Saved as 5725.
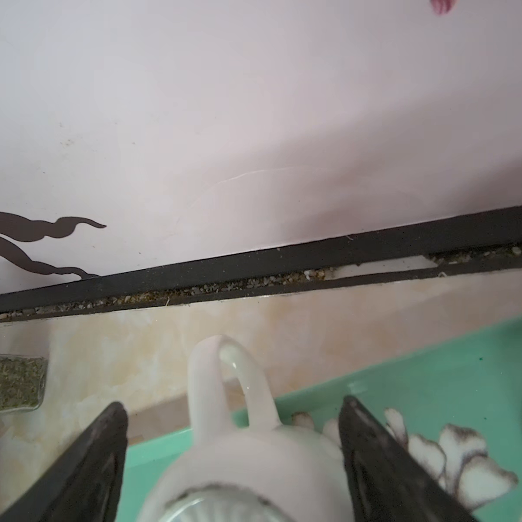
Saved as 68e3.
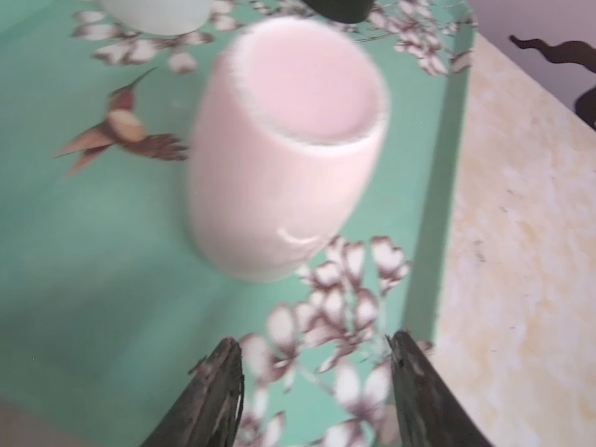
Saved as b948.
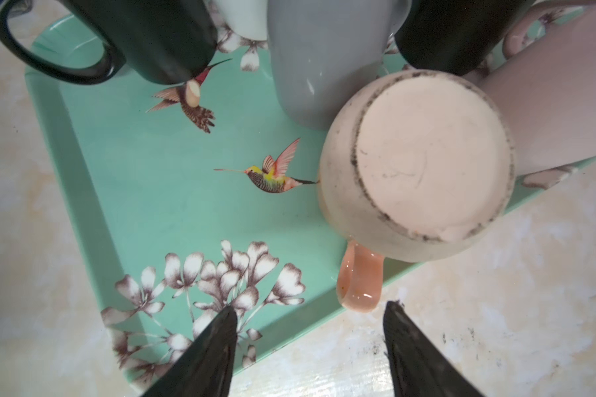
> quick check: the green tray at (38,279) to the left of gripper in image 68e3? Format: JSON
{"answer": true}
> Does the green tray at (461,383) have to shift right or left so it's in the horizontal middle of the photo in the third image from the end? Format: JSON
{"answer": "left"}
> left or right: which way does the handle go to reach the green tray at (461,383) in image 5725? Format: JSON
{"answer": "right"}
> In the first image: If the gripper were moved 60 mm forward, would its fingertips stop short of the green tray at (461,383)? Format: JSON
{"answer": false}
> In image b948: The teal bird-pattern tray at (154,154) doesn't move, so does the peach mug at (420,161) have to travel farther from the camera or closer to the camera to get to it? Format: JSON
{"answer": "farther"}
